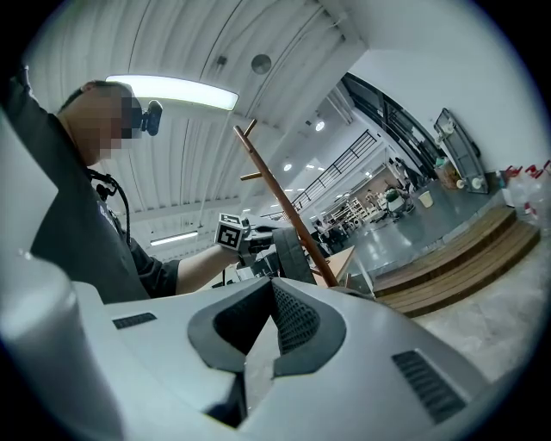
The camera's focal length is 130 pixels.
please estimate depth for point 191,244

~393.3 centimeters

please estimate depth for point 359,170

~528.0 centimeters

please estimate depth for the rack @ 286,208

~40.8 centimeters

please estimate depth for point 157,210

~202.5 centimeters

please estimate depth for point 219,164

~207.7 centimeters

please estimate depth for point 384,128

~339.6 centimeters

